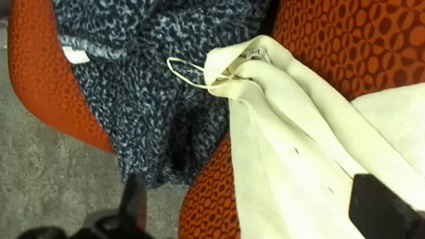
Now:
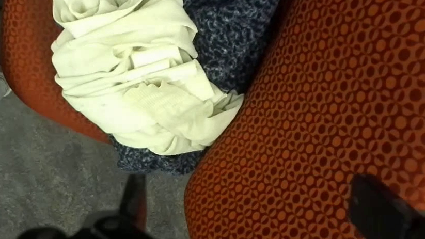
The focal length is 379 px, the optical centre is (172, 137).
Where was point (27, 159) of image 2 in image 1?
[9, 118]
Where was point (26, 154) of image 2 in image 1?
[10, 112]
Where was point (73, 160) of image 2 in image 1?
[54, 135]
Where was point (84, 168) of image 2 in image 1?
[64, 146]
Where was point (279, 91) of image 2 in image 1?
hidden
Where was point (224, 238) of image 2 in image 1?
out of view
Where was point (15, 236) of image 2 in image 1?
out of view
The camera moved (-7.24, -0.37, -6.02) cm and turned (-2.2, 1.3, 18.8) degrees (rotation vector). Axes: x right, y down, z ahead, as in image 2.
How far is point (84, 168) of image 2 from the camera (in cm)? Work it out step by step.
In image 1: (64, 146)
Lens distortion: small
Without the rotation = (64, 146) rotated by (2.2, -1.3, -18.8) degrees = (61, 168)
Disparity in x = 61 - 84 = -23 px
Pixels from centre = 61 - 172 = -111 px
Depth = (focal length * move right - pixels from centre * move ahead) / disparity = (379 * (-7.24) - (-111) * (-6.02)) / (-23) = (-2743.96 - 668.22) / (-23) = -3412.18 / (-23) = 148.4 cm
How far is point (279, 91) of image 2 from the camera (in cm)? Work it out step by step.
In image 1: hidden, so can't triangulate
Depth by eye: about 53.8 cm
